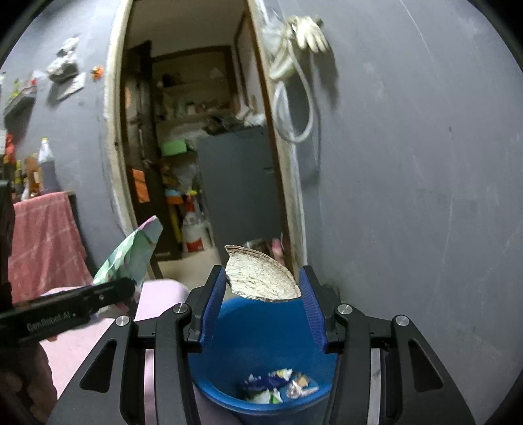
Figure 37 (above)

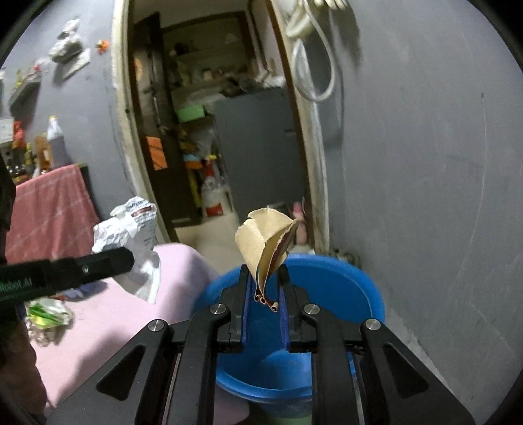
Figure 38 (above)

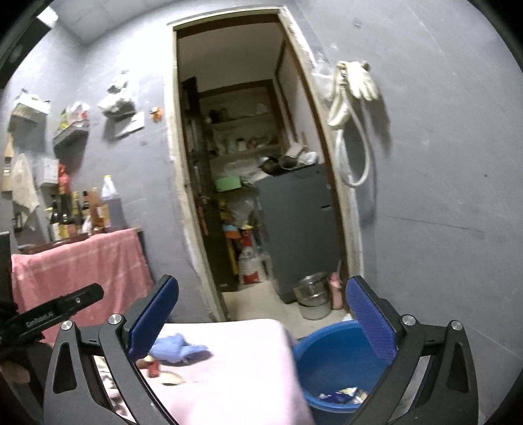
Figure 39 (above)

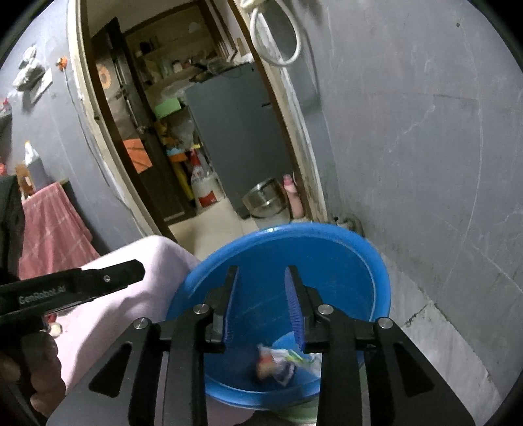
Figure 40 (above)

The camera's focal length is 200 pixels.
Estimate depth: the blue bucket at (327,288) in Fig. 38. approximately 0.330 m
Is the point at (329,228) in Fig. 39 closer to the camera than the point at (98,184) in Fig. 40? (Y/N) N
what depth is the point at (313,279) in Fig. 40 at approximately 0.327 m
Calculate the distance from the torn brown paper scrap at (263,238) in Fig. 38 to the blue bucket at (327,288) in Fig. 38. approximately 0.282 m
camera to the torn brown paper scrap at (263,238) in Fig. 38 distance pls approximately 0.101 m
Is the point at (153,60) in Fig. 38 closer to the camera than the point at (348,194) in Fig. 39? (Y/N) N
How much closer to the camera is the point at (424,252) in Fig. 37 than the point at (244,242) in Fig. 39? 1.413 m
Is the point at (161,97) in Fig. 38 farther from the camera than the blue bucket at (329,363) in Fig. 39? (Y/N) Y
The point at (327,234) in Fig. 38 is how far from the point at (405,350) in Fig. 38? approximately 0.906 m
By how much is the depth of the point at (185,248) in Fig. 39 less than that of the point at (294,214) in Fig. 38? 0.210 m
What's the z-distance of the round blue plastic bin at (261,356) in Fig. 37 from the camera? approximately 0.394 m
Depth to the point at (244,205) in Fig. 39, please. approximately 2.026 m
